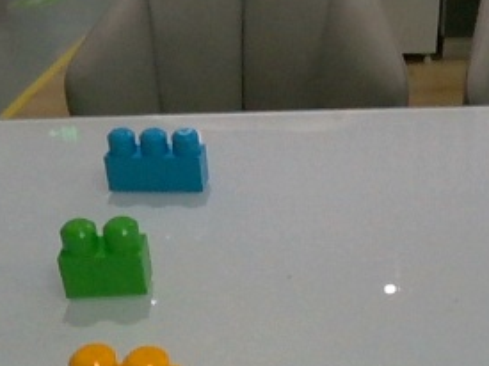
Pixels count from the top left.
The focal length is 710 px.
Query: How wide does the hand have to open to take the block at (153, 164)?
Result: Just about 6.2 cm.
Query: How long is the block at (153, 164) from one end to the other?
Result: About 9.7 cm, I think.
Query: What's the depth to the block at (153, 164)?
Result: Its depth is about 68.8 cm.
